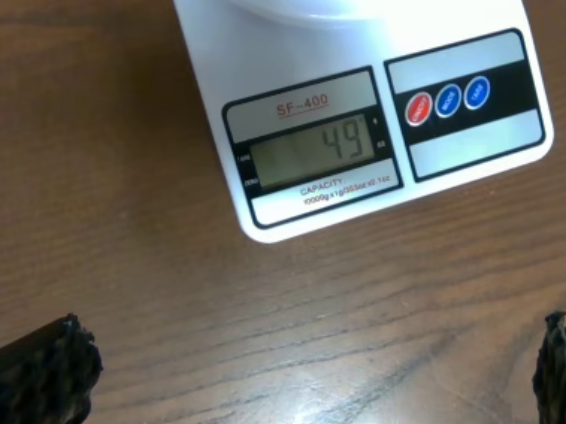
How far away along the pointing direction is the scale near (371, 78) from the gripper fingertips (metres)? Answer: 0.138 metres
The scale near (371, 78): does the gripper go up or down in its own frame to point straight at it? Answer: up
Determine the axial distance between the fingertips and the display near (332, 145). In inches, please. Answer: 4.9 inches
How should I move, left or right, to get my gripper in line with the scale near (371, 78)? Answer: right
